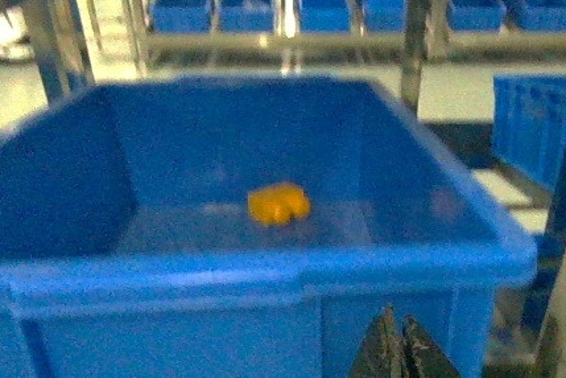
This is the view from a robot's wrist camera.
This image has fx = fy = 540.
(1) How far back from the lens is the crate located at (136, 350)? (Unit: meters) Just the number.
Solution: 0.247
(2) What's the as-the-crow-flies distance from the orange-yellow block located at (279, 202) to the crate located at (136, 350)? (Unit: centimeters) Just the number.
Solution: 42.0
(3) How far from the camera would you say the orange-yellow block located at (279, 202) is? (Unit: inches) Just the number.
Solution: 25.9
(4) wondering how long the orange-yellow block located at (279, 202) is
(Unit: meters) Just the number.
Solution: 0.075
